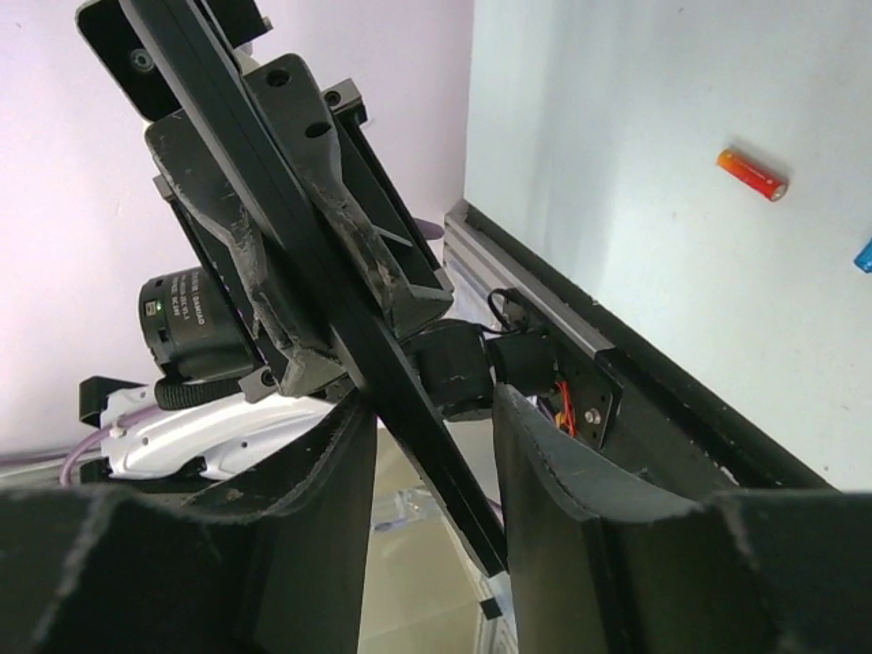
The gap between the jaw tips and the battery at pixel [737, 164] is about 0.249 m.
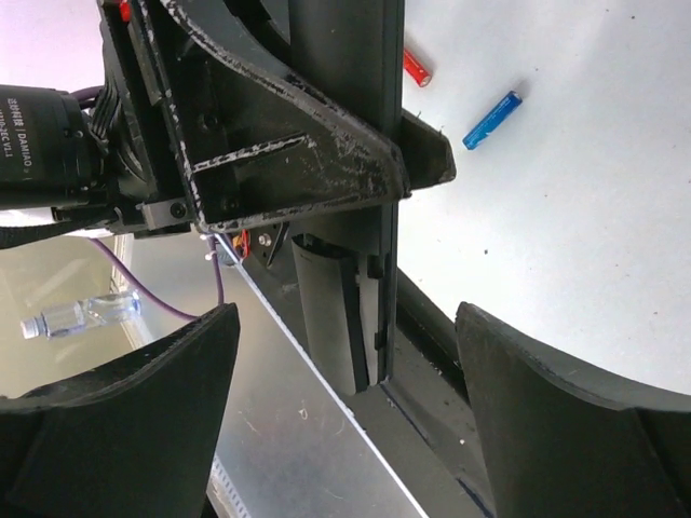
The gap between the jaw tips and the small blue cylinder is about 0.184 m.
